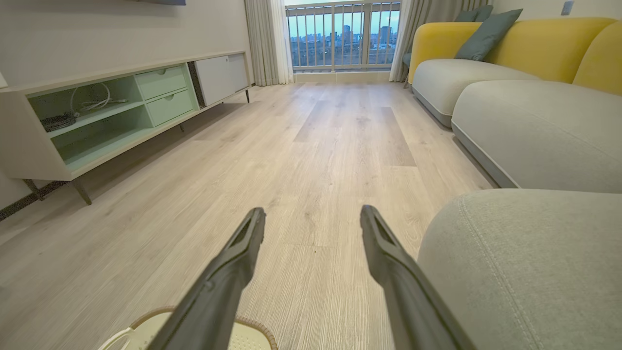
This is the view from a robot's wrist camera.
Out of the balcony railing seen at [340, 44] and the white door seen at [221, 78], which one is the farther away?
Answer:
The balcony railing is further away.
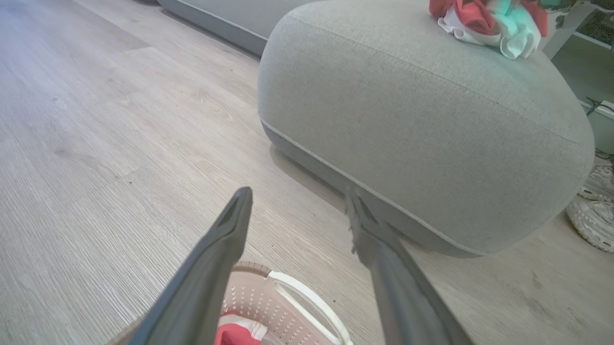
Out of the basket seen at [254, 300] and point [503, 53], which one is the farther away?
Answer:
Point [503, 53] is further away.
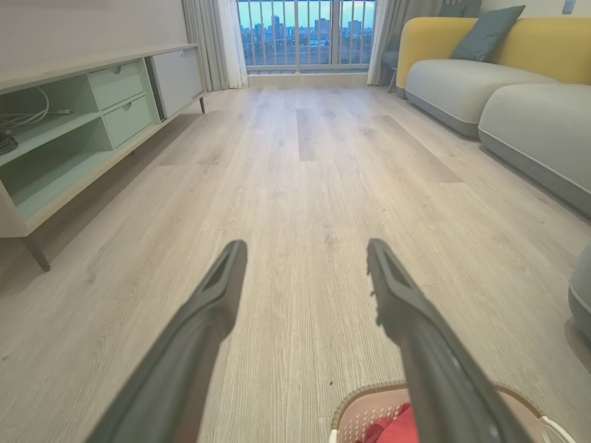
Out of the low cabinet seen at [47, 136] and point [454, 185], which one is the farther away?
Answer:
Point [454, 185] is further away.
